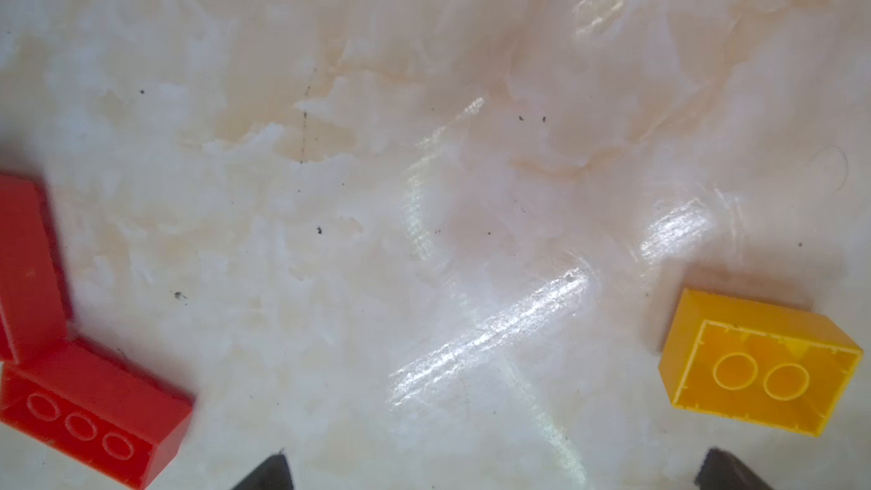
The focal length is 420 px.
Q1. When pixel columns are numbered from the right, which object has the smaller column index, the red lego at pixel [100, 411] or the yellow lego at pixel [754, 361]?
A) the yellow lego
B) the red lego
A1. A

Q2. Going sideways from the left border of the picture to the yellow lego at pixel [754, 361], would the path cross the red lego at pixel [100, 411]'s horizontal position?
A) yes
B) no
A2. A

